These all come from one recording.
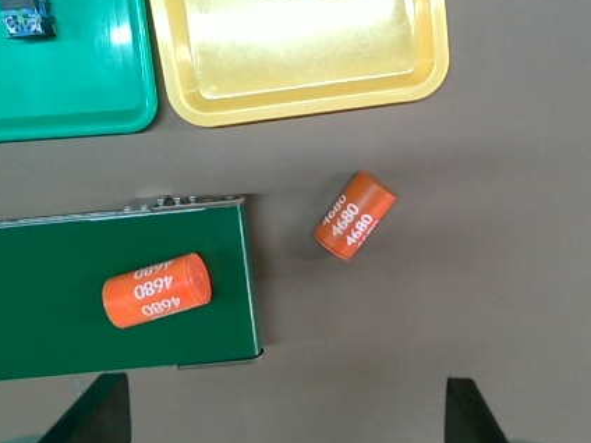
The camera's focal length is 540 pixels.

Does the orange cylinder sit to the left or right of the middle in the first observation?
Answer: left
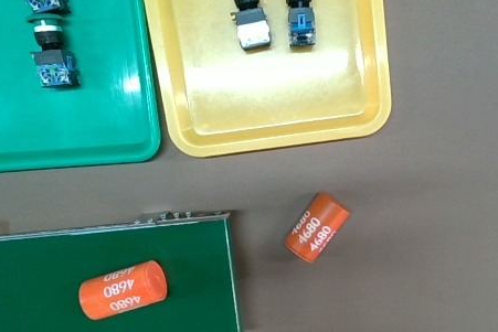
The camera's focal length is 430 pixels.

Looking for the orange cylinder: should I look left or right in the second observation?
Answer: left
